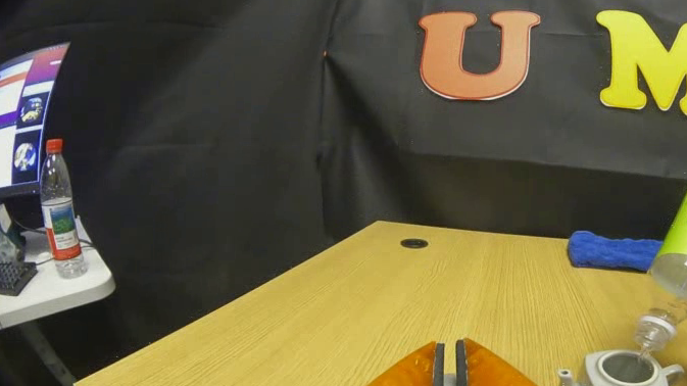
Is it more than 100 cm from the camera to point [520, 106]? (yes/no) no
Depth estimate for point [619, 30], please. 46.7 cm
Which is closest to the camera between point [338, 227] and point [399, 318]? point [399, 318]
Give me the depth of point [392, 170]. 83.4 cm
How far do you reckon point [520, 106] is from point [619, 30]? 35.4 cm
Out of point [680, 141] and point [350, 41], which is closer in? point [680, 141]
